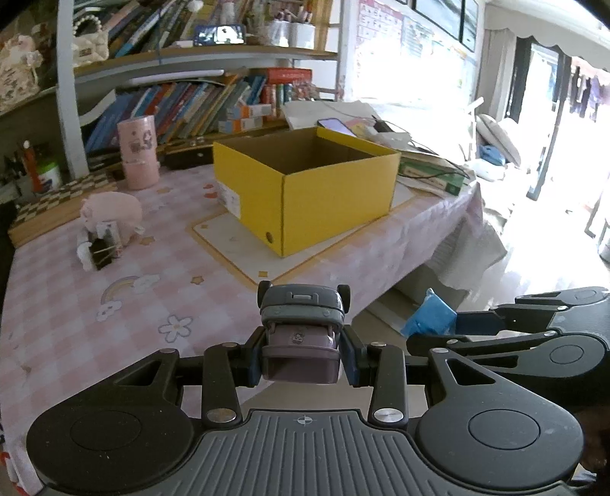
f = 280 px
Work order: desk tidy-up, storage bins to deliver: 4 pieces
Let me know the depth of the pink checked table @ 76,305. A rough figure will do. Tell me briefly.
About 11 inches from the camera.

Camera distance of the small black clip holder @ 101,250? A rough figure will do. Tell me briefly.
I'd say 13 inches.

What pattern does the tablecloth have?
The tablecloth has a pink and white checked pattern.

Work out how far the blue packet @ 429,319 is from the camera's viewpoint. A rough figure will do. Tell me briefly.
About 8 inches from the camera.

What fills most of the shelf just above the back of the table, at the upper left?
A row of books

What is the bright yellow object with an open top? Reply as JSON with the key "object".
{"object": "box"}

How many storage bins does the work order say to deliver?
The work order says to deliver 4 pieces.

Work out whether the pink cylinder @ 138,153 or the point at 481,47 is the more distant one. Tell me briefly.
That would be the point at 481,47.

